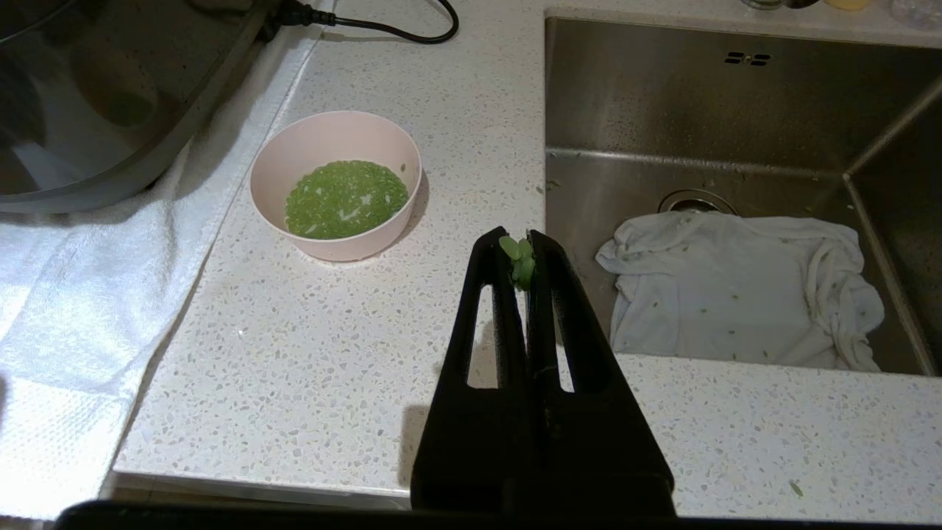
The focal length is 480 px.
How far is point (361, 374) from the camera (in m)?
0.302
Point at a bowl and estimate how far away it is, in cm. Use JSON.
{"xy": [344, 135], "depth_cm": 36.6}
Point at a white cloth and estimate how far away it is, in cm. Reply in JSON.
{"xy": [744, 289], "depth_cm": 54.5}
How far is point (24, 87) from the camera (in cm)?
23.8
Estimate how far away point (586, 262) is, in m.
0.583
